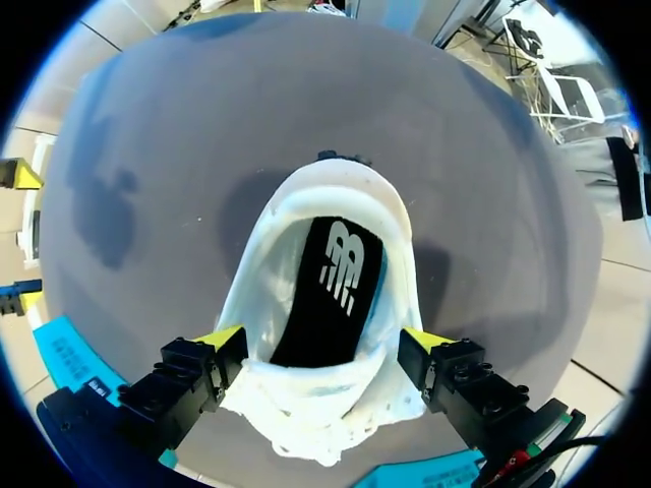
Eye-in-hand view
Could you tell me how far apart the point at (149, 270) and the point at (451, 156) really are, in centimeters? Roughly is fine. 35
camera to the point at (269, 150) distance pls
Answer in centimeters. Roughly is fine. 18
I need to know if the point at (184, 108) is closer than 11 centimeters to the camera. no
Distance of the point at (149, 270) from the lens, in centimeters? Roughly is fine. 19
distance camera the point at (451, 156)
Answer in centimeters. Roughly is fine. 18
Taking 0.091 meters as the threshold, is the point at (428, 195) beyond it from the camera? yes
